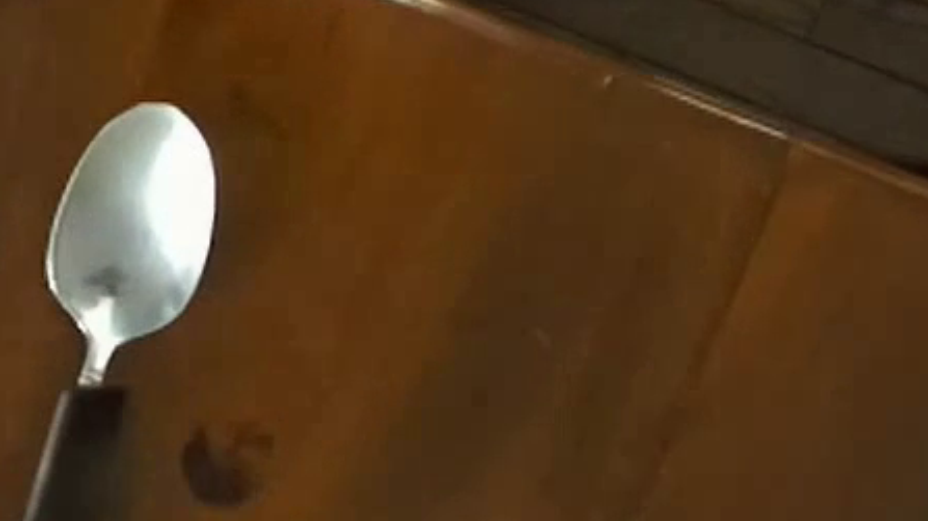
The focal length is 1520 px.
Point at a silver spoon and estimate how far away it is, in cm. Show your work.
Location: (140, 198)
Edge pixels: (52, 226), (203, 264)
Span in pixels = sqrt((203 - 52)^2 + (264 - 226)^2) = 156 px
Real span: about 3.5 cm
Distance from the camera = focal length * real span / span in pixels = 1520 * 3.5 / 156 = 34.1 cm
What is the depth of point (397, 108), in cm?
34.2
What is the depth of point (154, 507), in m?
0.355
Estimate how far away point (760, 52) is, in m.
1.146
